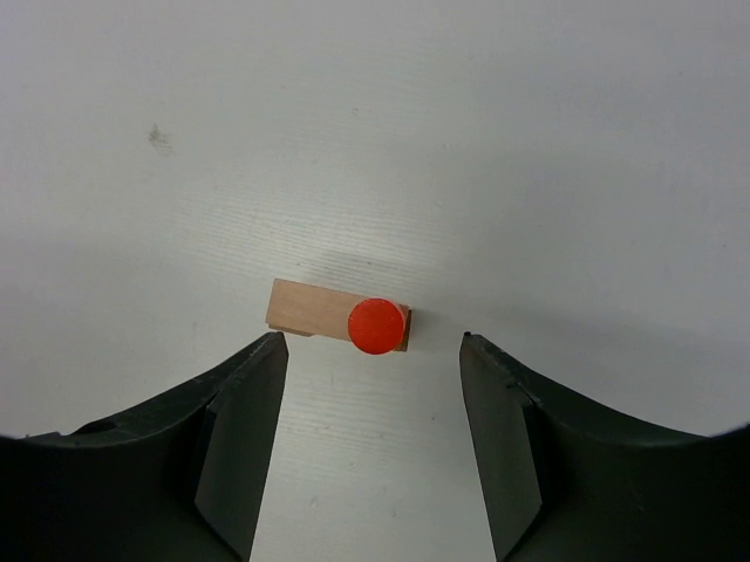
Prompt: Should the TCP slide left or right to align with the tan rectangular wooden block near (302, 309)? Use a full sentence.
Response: Relative to my fingers, the tan rectangular wooden block near (302, 309) is on my left.

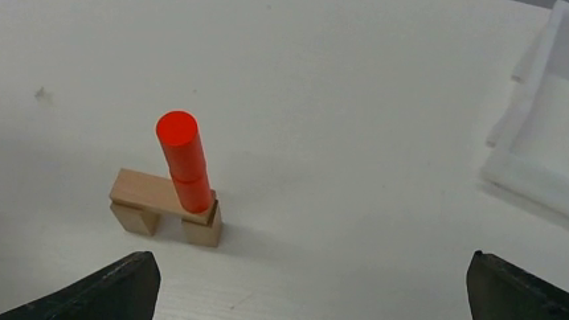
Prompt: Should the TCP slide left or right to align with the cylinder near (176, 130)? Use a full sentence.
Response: Relative to my fingers, the cylinder near (176, 130) is on my left.

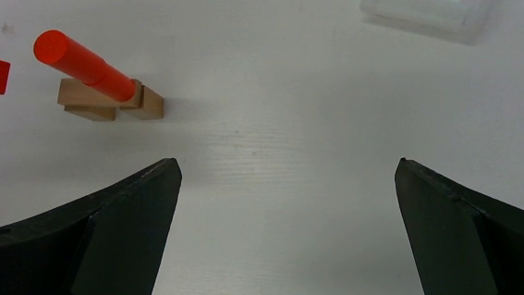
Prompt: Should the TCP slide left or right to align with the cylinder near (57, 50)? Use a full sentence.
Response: Relative to my fingers, the cylinder near (57, 50) is on my left.

